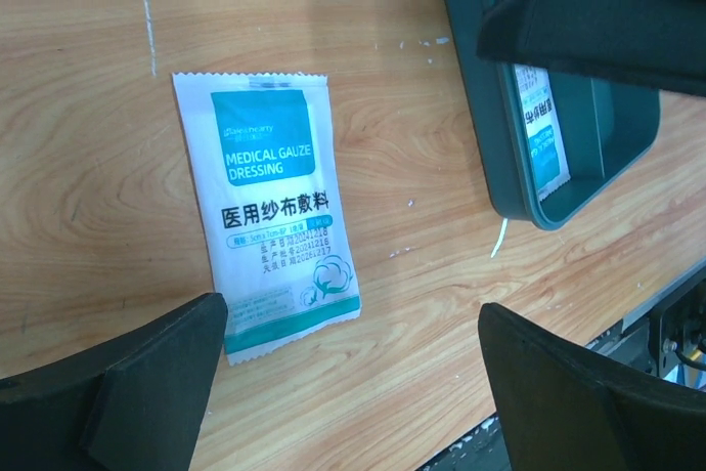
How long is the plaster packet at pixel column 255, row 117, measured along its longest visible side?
0.101m

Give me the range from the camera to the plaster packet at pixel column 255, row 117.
0.158m

